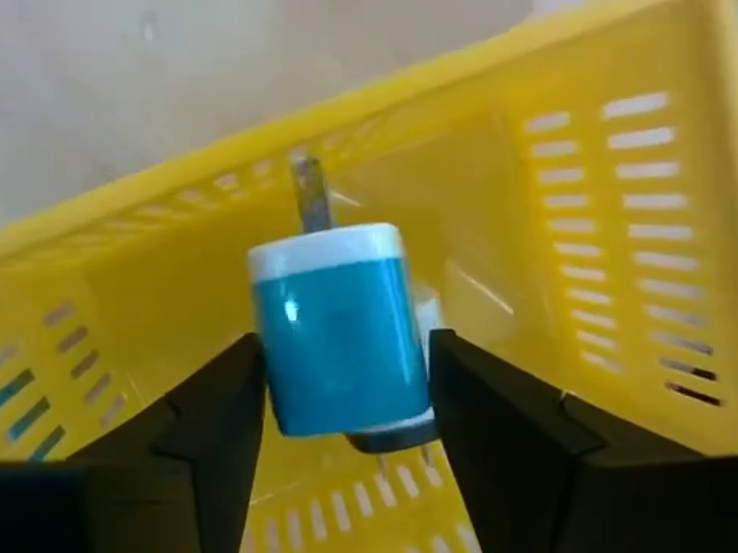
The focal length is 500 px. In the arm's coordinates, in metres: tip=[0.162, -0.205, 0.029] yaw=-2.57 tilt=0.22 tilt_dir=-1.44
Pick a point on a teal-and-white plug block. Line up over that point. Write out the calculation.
Teal-and-white plug block: pixel (341, 327)
Where the gripper would land: (359, 357)
Gap right in the image ≈ -0.006 m
Gap up in the image ≈ 0.012 m
Image right, in the arm's axes = (cos(yaw), sin(yaw)) = (cos(-2.57), sin(-2.57)) = (-0.841, -0.541)
Image up, in the arm's axes = (-sin(yaw), cos(yaw)) = (0.541, -0.841)
Move = gap right × image right + gap up × image up = -0.006 × (-0.841, -0.541) + 0.012 × (0.541, -0.841) = (0.012, -0.007) m
New position = tip + move = (0.162, -0.205) + (0.012, -0.007) = (0.174, -0.212) m
Length of the move = √(0.012² + (-0.007)²) = 0.014 m
Lined up to begin with (within 0.02 m)? 0.014 < 0.02, so yes
